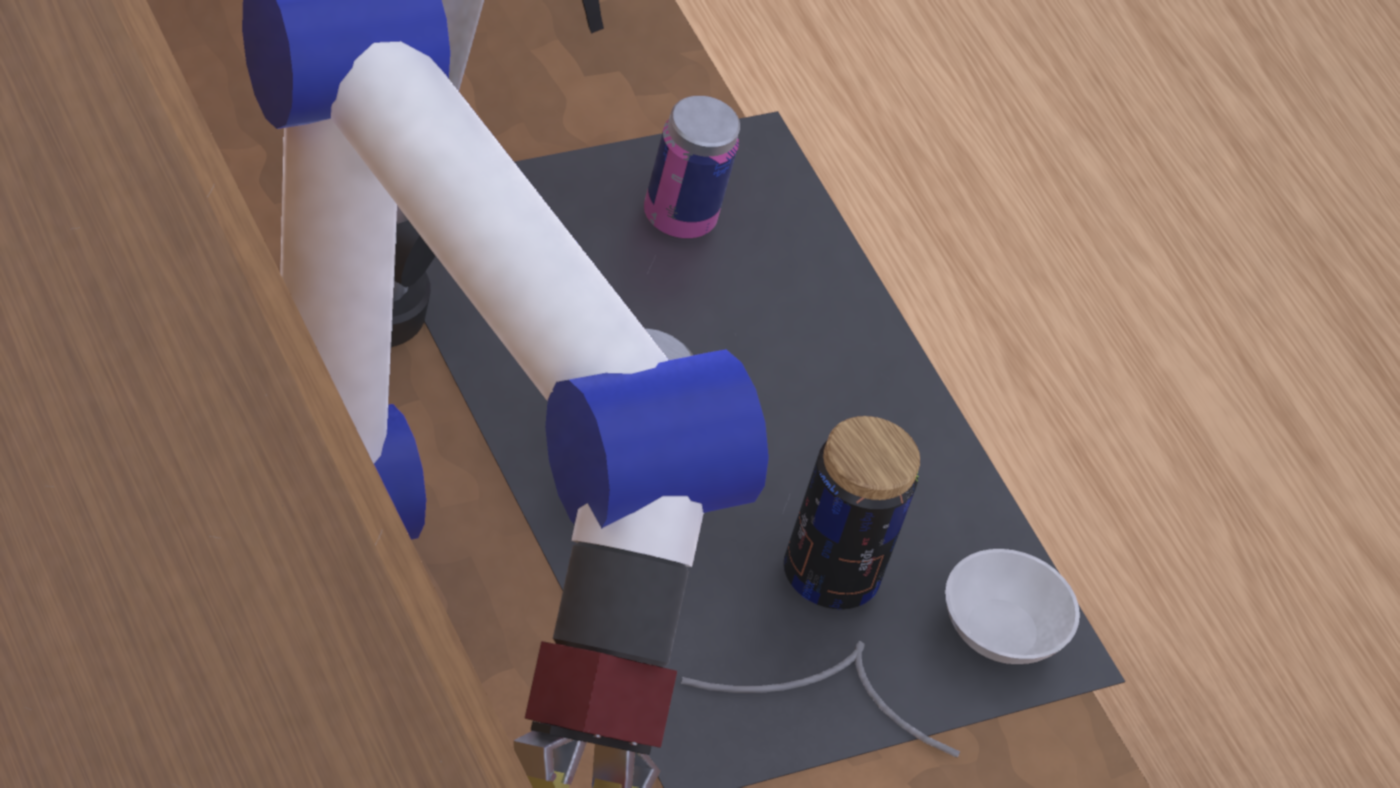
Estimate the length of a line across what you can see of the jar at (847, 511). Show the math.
Physical size ≈ 7.3 cm
Edges: (804, 496), (900, 529)
Apparent size = √((900 − 804)² + (529 − 496)²) = 102 px
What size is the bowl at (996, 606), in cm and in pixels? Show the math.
Physical size ≈ 9.7 cm
Edges: (947, 606), (1078, 606)
Apparent size = 1078 − 947 = 131 px
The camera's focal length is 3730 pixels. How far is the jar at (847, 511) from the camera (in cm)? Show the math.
Distance from the camera = focal length × physical size ÷ apparent size = 3730 × 7.3 ÷ 102 = 267.0 cm
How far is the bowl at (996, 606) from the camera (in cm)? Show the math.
Distance from the camera = focal length × physical size ÷ apparent size = 3730 × 9.7 ÷ 131 = 276.2 cm
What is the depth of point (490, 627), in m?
2.68
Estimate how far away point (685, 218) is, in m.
2.94
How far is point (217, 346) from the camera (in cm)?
215.9
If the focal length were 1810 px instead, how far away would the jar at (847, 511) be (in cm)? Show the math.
Distance from the camera = focal length × physical size ÷ apparent size = 1810 × 7.3 ÷ 102 = 129.5 cm
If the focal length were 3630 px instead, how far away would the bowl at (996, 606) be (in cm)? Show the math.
Distance from the camera = focal length × physical size ÷ apparent size = 3630 × 9.7 ÷ 131 = 268.8 cm
